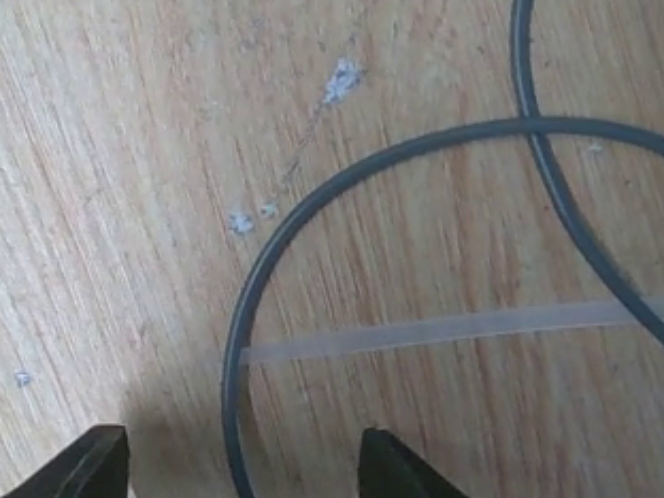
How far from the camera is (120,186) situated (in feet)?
0.486

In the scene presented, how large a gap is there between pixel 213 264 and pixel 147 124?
0.088ft

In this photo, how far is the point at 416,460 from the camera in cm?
12.3

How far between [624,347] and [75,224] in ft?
0.329

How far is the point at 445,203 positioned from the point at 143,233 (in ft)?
0.175

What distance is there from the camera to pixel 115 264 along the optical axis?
0.490 feet

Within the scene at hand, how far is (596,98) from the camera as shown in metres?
0.147

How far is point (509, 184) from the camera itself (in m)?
0.148

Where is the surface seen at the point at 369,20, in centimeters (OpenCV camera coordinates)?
(0.6, -3.8, 14.6)

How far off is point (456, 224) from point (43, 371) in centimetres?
8.0

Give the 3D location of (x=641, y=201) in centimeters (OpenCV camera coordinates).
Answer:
(5.3, -0.8, 14.9)

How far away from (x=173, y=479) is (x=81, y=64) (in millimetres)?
77

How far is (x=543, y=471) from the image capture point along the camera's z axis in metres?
0.153

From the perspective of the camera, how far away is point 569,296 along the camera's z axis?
5.92 inches

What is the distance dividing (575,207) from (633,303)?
2.0 centimetres

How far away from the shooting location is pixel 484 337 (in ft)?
0.495

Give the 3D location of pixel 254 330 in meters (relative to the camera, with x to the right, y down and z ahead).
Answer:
(-0.014, 0.015, 0.151)

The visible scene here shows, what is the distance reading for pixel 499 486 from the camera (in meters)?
0.154
